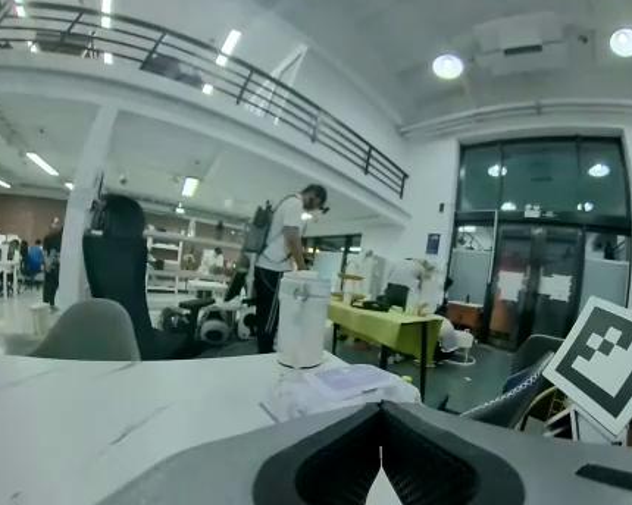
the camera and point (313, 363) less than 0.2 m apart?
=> No
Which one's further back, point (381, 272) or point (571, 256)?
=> Point (381, 272)
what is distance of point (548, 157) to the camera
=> Around 2.91 m
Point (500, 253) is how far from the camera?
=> Around 3.47 m
